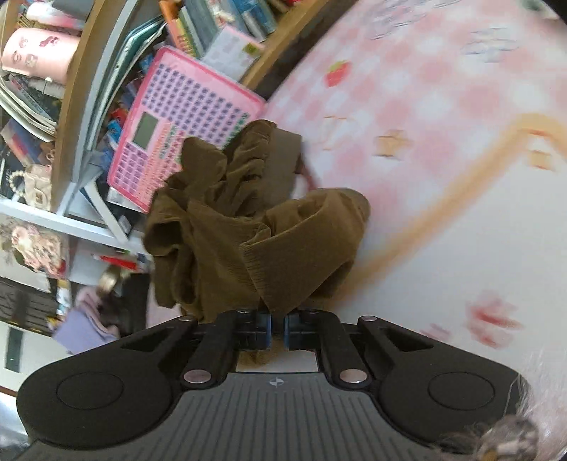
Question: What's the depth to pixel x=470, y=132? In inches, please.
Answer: I'd estimate 4.9 inches.

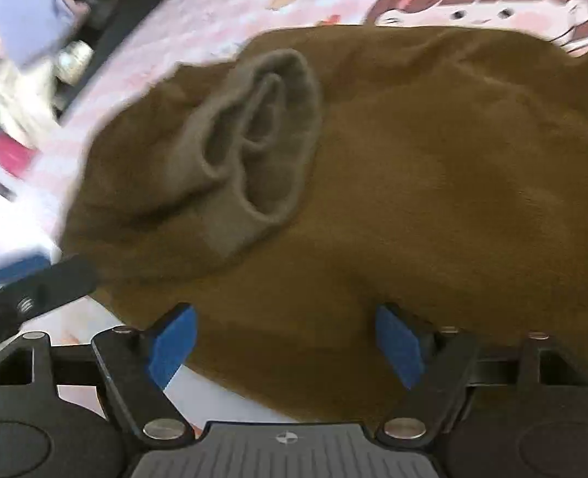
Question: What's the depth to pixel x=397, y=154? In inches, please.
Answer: I'd estimate 7.8 inches.

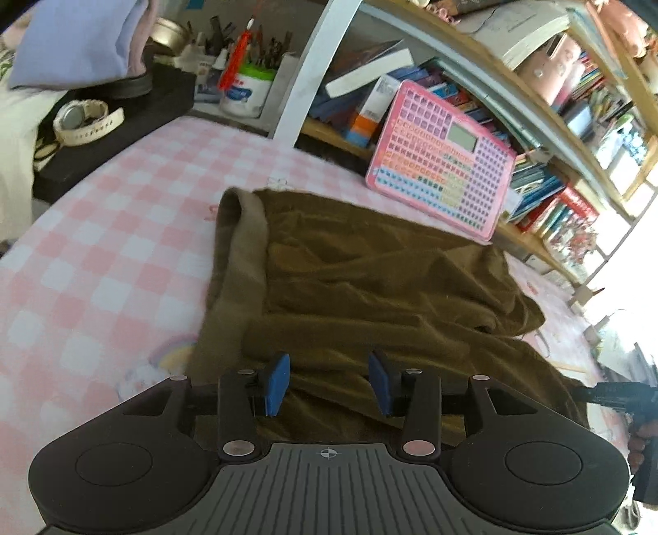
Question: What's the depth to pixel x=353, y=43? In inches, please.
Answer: I'd estimate 22.7 inches.

